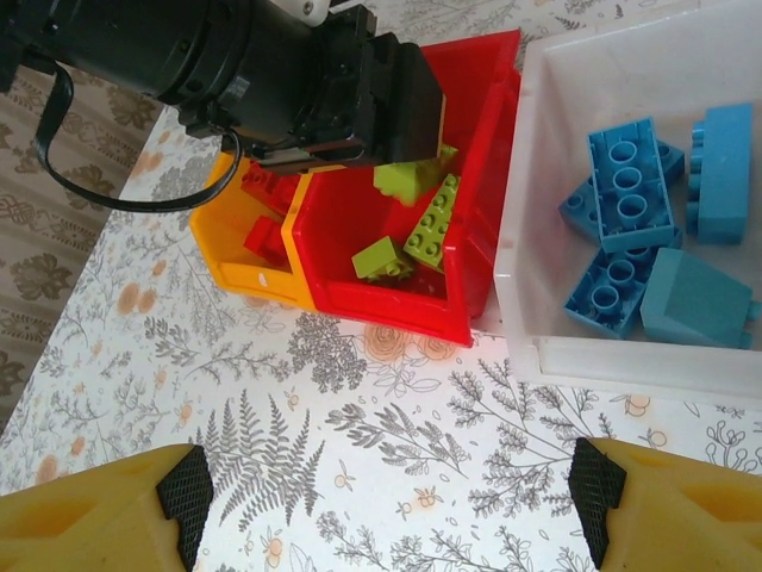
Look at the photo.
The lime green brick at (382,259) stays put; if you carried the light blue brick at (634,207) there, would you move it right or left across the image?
left
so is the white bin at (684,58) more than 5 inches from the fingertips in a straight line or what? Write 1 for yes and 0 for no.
1
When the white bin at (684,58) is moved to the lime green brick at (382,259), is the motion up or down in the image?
down
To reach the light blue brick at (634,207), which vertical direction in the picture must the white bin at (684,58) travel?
down
